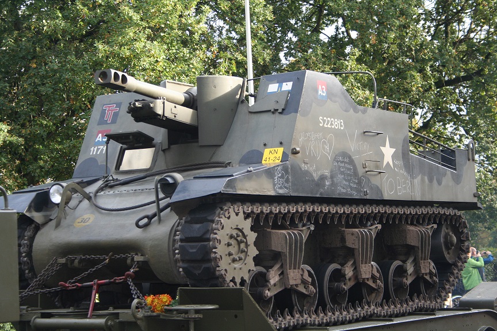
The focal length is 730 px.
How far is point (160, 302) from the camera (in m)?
7.340
